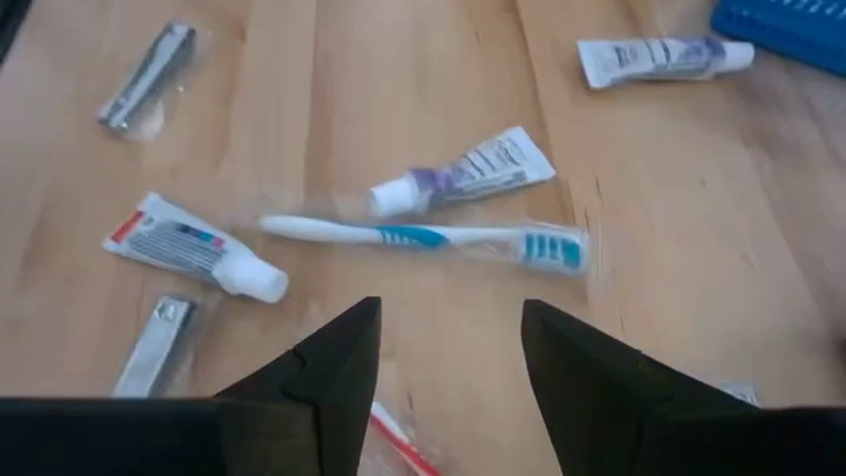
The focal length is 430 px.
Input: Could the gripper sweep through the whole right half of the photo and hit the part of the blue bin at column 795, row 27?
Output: Yes
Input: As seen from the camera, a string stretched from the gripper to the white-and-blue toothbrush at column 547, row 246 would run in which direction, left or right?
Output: Right
